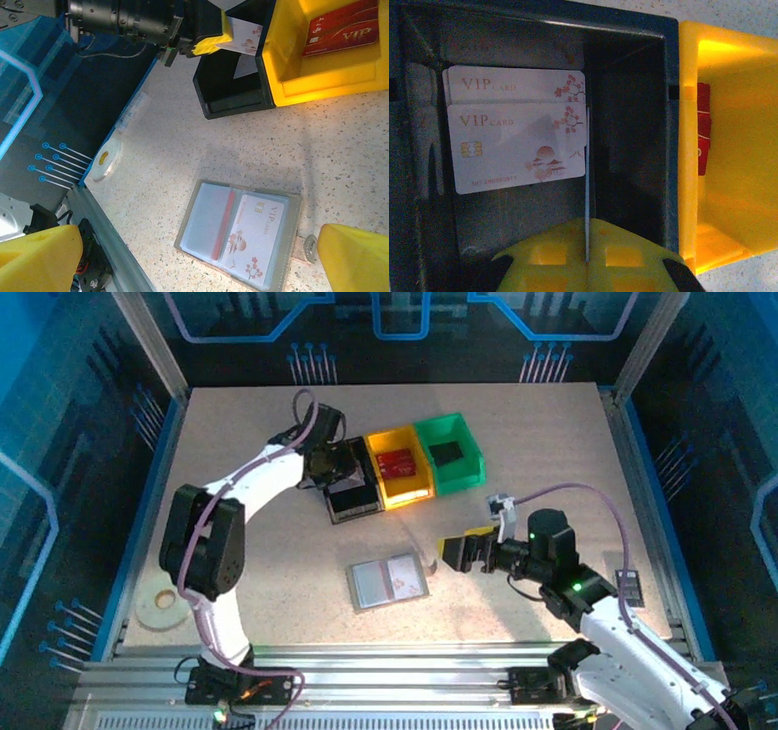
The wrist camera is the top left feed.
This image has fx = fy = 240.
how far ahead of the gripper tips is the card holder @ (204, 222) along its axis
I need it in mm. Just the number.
169
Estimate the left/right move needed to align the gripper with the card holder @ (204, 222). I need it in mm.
right by 9
